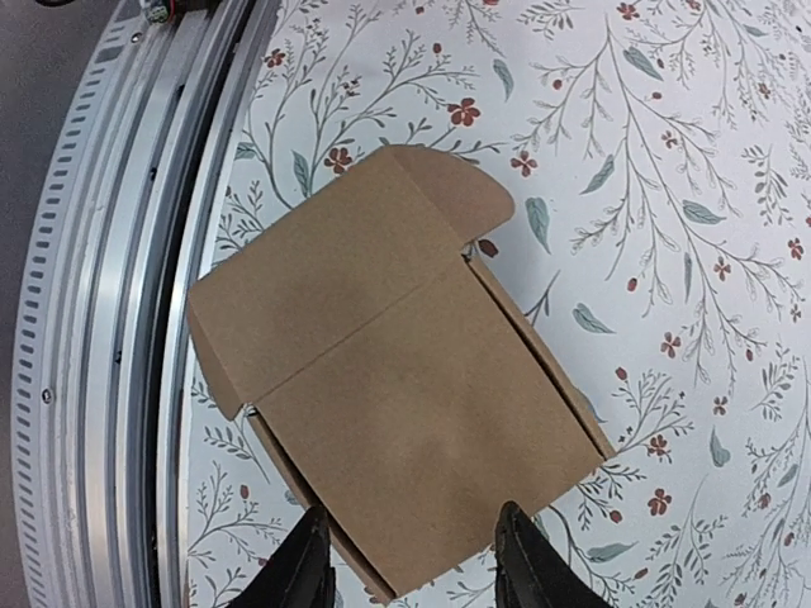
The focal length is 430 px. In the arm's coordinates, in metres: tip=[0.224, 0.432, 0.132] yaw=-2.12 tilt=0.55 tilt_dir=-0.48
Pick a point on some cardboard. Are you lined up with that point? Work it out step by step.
Cardboard: at (415, 408)
Going straight down, the gripper lands at: (418, 461)
Gap right in the picture ≈ 0.000 m
Gap up in the picture ≈ 0.020 m
Picture right, in the arm's axes = (cos(yaw), sin(yaw)) = (cos(-2.12), sin(-2.12)) = (-0.522, -0.853)
Picture up, in the arm's axes = (-sin(yaw), cos(yaw)) = (0.853, -0.522)
Move = gap right × picture right + gap up × picture up = 0.000 × (-0.522, -0.853) + 0.020 × (0.853, -0.522) = (0.017, -0.010) m
New position = tip + move = (0.224, 0.432) + (0.017, -0.010) = (0.241, 0.422) m
Length of the move = √(0.017² + (-0.010)²) = 0.01972 m
Lined up (within 0.02 m)? 0.01972 < 0.02, so yes
